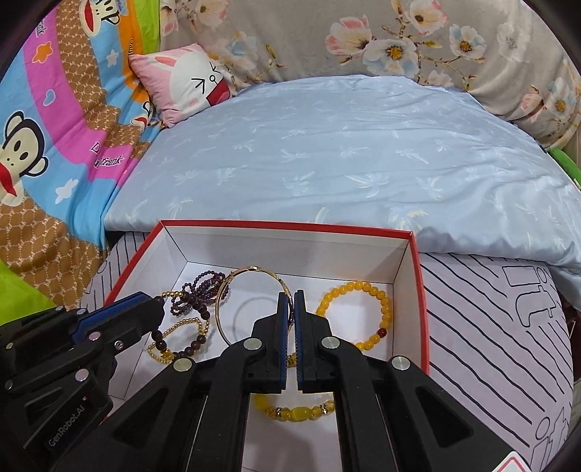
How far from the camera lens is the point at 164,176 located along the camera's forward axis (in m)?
0.328

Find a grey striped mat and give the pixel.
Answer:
[490, 327]

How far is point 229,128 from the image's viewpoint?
43.8 centimetres

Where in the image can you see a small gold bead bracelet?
(182, 323)

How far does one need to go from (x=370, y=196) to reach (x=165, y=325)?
0.810ft

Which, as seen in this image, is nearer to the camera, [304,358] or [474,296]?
[304,358]

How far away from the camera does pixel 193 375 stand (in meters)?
0.061

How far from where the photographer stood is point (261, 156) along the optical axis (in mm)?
315

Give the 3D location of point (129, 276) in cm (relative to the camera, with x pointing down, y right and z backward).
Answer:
(2.8, -14.6, -16.2)

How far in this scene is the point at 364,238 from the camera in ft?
0.519

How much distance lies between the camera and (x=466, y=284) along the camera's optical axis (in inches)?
6.62

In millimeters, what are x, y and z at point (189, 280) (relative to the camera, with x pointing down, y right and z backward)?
(39, -110, -224)

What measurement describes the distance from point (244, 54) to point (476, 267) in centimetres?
100.5

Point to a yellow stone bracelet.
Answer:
(294, 412)

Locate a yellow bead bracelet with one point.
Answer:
(367, 291)

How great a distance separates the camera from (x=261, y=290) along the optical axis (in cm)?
20.5

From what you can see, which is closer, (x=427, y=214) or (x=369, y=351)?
(x=369, y=351)

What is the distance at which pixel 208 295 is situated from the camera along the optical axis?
199mm

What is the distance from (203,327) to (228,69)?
1002 millimetres

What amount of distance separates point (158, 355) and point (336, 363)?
0.592 ft

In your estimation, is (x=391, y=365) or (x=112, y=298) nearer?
(x=391, y=365)

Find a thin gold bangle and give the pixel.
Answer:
[232, 287]
